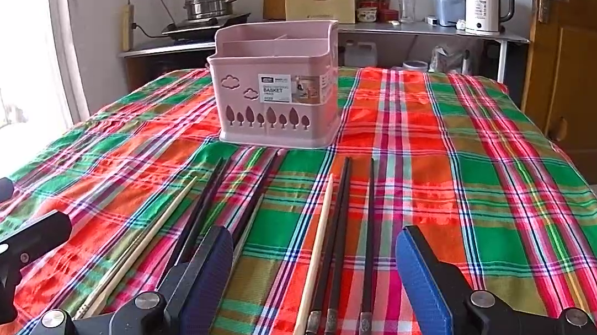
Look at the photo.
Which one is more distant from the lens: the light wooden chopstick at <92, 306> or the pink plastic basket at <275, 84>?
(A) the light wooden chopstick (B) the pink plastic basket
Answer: (B)
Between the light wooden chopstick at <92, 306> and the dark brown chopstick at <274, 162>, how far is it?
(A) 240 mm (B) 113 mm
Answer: (A)
